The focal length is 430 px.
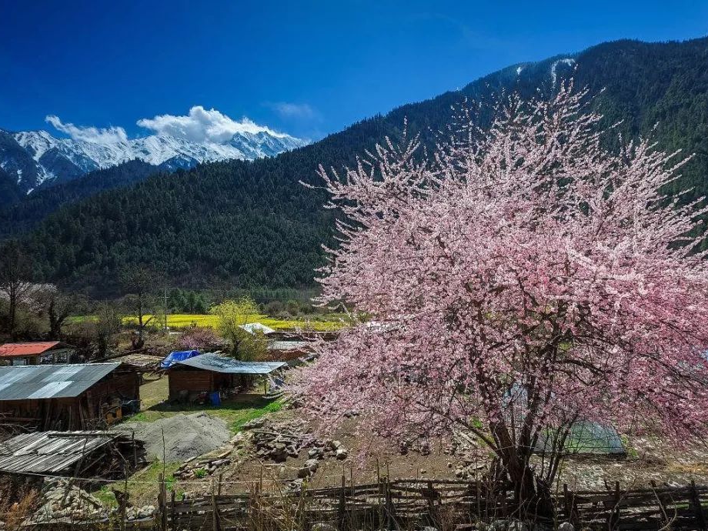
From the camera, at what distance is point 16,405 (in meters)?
20.9

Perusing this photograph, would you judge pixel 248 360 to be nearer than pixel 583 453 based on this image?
No

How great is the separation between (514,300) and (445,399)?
1968mm

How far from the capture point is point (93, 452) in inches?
597

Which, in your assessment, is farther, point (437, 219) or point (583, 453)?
point (583, 453)

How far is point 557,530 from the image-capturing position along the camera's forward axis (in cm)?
575

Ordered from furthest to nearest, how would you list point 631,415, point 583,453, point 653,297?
point 583,453
point 631,415
point 653,297

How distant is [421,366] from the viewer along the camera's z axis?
613 centimetres

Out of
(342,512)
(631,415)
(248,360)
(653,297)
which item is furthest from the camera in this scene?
(248,360)

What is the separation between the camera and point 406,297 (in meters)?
6.53

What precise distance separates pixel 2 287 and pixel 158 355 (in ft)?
62.7

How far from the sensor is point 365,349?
269 inches

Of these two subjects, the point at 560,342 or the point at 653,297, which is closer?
the point at 653,297

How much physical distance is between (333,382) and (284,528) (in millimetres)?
2097

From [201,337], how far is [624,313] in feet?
165

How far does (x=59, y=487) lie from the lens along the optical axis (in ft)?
41.2

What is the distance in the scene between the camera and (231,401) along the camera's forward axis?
2885cm

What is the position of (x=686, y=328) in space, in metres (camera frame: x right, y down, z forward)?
(4.30, 0.82, 5.33)

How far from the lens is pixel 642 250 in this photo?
18.4ft

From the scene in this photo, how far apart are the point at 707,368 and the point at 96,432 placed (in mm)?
17772

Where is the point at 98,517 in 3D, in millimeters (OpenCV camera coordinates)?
(-4668, 4625, 8017)

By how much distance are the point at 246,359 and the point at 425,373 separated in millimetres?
33970

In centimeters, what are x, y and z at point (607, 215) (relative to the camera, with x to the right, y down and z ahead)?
(412, -81, 674)
